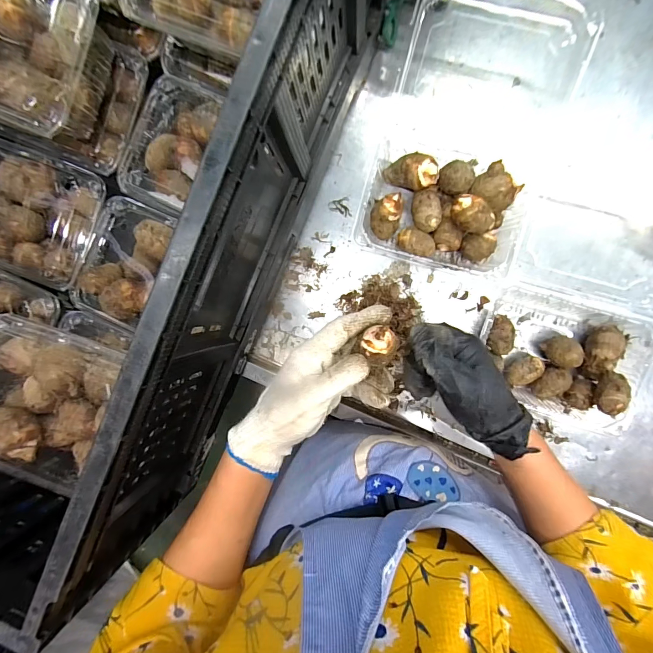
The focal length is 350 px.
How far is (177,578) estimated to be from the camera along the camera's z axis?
281mm

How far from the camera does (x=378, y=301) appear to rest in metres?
0.425

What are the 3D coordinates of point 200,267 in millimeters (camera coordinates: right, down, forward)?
(-79, -37, 218)

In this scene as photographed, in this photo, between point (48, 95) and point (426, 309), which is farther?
point (426, 309)

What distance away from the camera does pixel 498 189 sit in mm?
360

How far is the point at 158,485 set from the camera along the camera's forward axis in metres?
0.350

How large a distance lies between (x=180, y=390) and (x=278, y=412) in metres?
0.099

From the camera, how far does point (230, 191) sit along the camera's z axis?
21.3 cm

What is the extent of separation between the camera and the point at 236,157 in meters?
0.204

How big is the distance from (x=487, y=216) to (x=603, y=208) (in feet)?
0.566

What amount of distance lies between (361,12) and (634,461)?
1.914 ft

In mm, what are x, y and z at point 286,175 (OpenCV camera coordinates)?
(-39, -146, 336)

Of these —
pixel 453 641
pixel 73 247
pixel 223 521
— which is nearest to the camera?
pixel 453 641

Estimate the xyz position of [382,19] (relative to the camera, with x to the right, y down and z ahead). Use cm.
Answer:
(6.1, -33.3, 37.6)

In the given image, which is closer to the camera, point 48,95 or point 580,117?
point 48,95

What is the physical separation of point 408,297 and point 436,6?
29.6 cm

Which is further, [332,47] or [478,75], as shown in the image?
[478,75]

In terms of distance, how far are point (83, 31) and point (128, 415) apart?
32.6 centimetres

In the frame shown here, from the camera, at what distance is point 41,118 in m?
0.301

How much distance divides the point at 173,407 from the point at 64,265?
0.703ft

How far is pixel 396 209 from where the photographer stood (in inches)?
15.04

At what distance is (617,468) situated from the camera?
424 millimetres

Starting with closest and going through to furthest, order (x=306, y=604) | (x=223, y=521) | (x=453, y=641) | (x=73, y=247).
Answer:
(x=453, y=641) < (x=306, y=604) < (x=223, y=521) < (x=73, y=247)
